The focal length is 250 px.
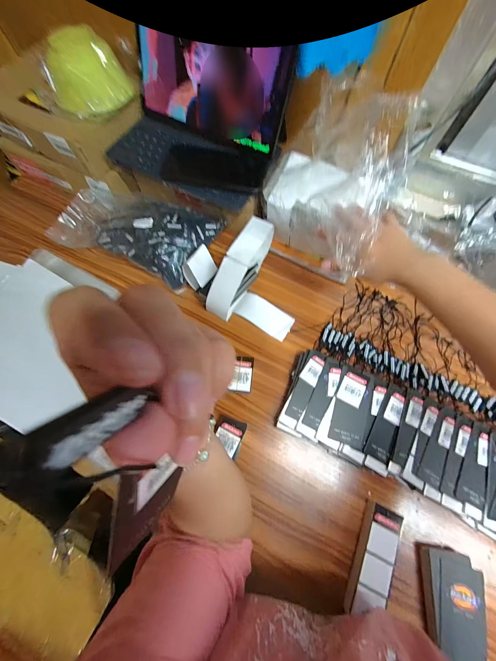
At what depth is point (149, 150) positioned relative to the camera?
1.479 feet

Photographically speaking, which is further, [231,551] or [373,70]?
[373,70]

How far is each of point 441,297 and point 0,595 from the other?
0.607 metres

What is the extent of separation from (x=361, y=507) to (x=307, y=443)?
103 millimetres

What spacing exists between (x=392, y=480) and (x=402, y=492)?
19 millimetres

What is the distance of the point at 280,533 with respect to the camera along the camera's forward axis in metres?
0.334

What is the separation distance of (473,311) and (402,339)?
203 mm

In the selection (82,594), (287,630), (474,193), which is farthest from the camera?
(474,193)

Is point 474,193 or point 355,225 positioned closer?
point 355,225

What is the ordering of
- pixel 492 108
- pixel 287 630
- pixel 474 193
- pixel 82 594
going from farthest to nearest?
pixel 474 193, pixel 492 108, pixel 82 594, pixel 287 630

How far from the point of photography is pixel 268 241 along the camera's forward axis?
45.7 cm

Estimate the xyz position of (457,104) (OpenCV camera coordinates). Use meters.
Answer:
(0.302, -0.325, 0.364)

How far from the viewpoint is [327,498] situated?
1.141 feet

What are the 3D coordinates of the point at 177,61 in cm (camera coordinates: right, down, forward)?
(-11.2, -42.3, 40.0)

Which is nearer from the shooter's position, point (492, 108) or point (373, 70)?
point (373, 70)

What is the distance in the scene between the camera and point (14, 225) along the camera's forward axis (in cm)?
52.9

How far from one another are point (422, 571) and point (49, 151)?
90.2 centimetres

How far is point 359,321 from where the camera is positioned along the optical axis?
45.1cm

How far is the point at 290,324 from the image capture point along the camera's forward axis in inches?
17.48

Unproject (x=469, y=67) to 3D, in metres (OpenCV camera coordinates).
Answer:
(0.288, -0.343, 0.331)

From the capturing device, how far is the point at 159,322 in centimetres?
7.5

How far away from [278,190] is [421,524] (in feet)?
1.709

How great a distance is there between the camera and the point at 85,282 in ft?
1.496
